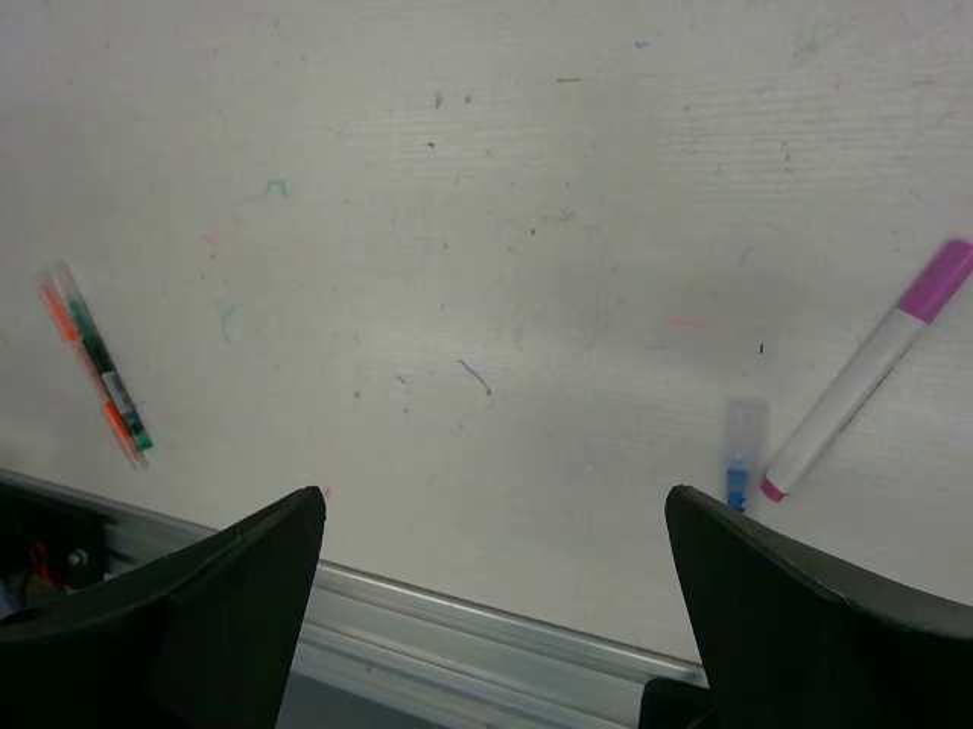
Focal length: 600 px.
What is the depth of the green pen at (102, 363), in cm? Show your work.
Real size ≈ 14.2 cm
Edges: (54, 263), (145, 450)
Size in the image = √((145 - 54)² + (450 - 263)²) = 208 px
Distance = focal length · real size / size in the image = 600 · 14.2 / 208 = 41.0 cm
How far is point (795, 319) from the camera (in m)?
0.24
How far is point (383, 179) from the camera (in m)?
0.30
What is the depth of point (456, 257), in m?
0.29
